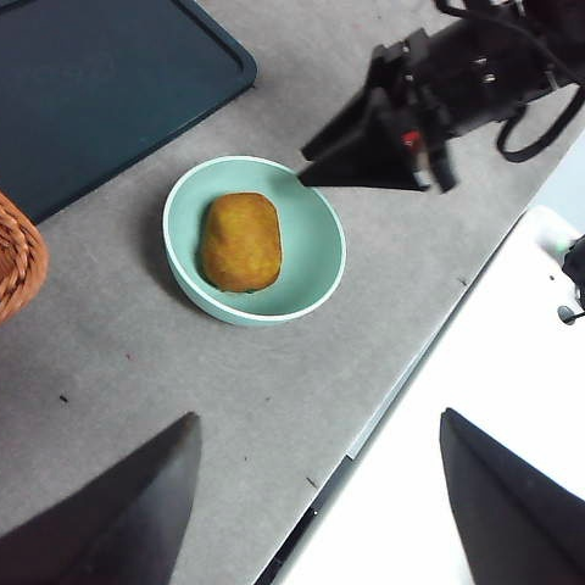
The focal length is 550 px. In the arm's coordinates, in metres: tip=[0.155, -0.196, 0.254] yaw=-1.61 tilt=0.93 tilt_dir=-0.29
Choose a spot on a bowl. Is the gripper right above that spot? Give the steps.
Bowl: pixel (311, 230)
Going straight down, the gripper lands at: (193, 544)
Error right in the picture ≈ 0.057 m
Error up in the picture ≈ 0.208 m
Picture right, in the arm's axes = (cos(yaw), sin(yaw)) = (cos(-1.61), sin(-1.61)) = (-0.039, -0.999)
Picture up, in the arm's axes = (-sin(yaw), cos(yaw)) = (0.999, -0.039)
Move = error right · picture right + error up · picture up = 0.057 · (-0.039, -0.999) + 0.208 · (0.999, -0.039) = (0.206, -0.065) m
Goal = tip + move = (0.155, -0.196) + (0.206, -0.065) = (0.361, -0.261) m
Length of the move = √(0.206² + (-0.065)²) = 0.216 m
Lined up (within 0.02 m)? 0.216 ≥ 0.02, so no
